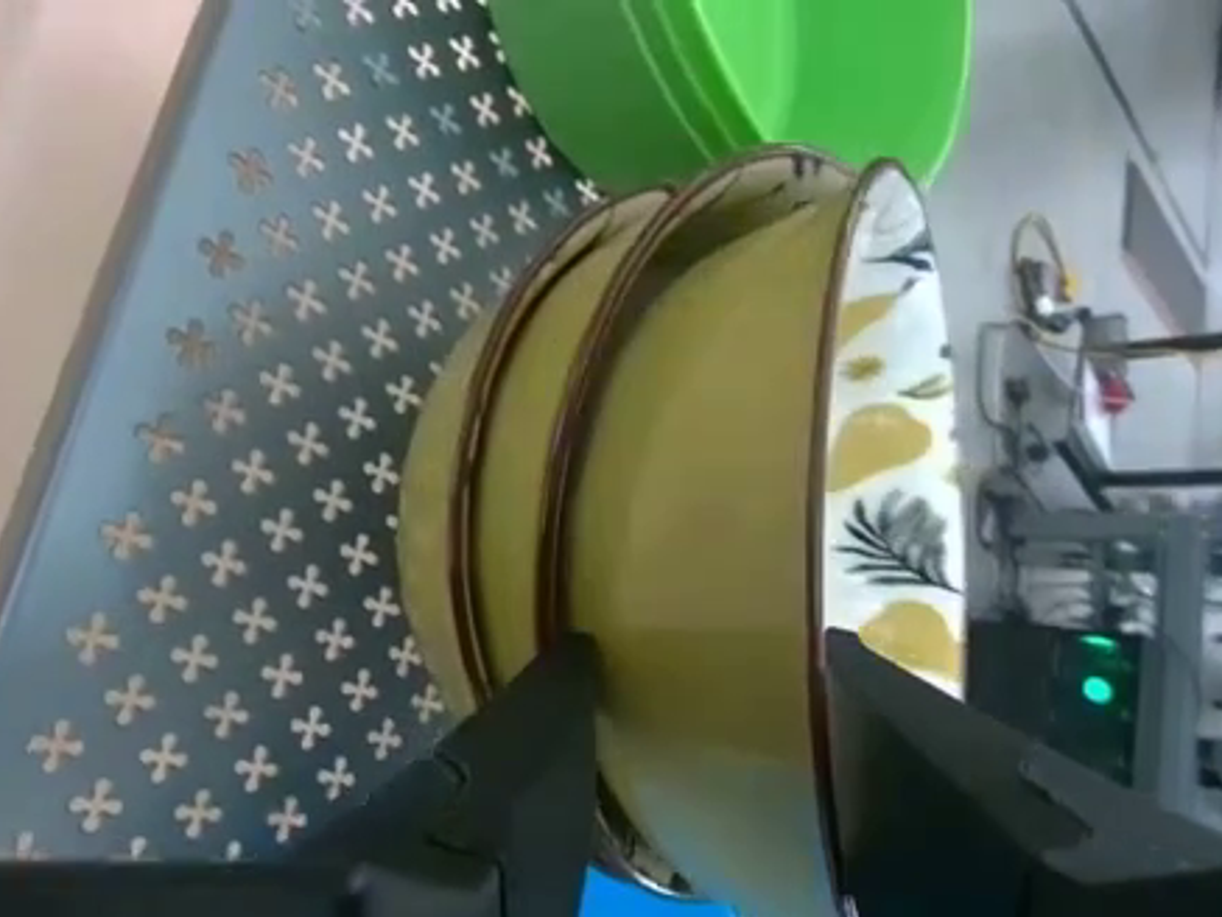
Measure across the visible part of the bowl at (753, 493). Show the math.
Real size: about 8.0 cm
Edges: (752, 233), (752, 915)
Size in pixels = 915 - 233 = 682 px
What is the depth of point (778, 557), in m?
0.089
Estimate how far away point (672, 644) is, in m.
0.097
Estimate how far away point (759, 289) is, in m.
0.100
